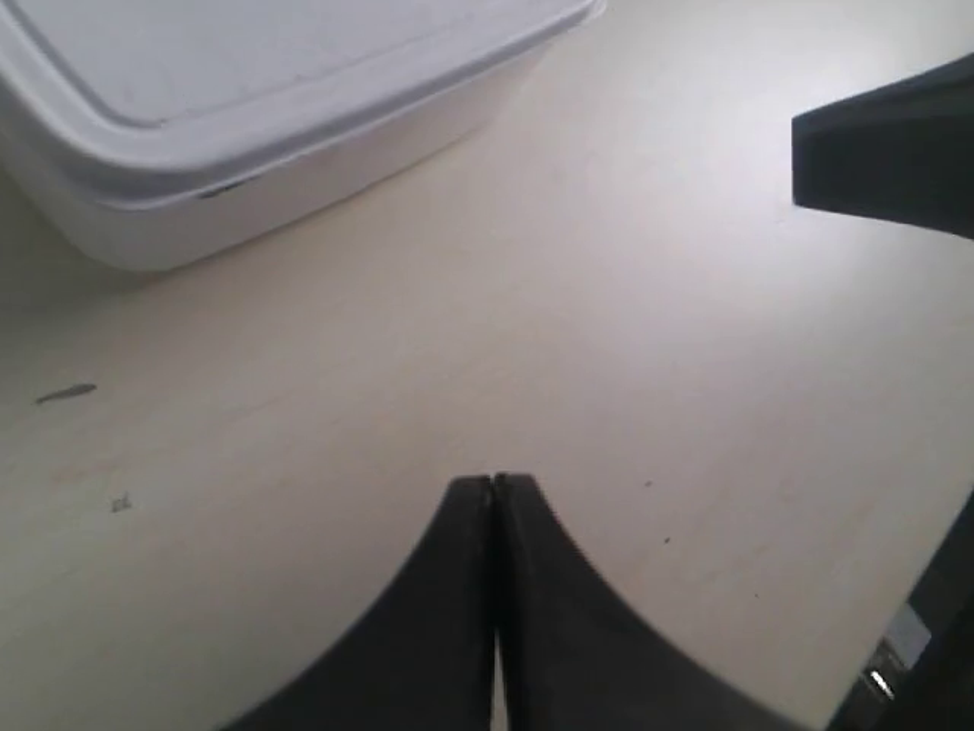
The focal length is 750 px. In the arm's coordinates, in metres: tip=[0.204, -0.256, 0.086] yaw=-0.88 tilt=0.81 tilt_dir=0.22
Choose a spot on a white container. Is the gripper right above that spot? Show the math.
White container: at (245, 145)
Where the gripper would land: (337, 559)
Gap right in the image ≈ -0.041 m
Gap up in the image ≈ 0.081 m
Image right, in the arm's axes = (cos(yaw), sin(yaw)) = (cos(-0.88), sin(-0.88)) = (0.637, -0.771)
Image up, in the arm's axes = (-sin(yaw), cos(yaw)) = (0.771, 0.637)
Move = gap right · image right + gap up · image up = -0.041 · (0.637, -0.771) + 0.081 · (0.771, 0.637) = (0.036, 0.083) m
New position = tip + move = (0.204, -0.256) + (0.036, 0.083) = (0.240, -0.173) m
Length of the move = √(0.036² + 0.083²) = 0.090 m
Lined up (within 0.02 m)? 0.090 ≥ 0.02, so no
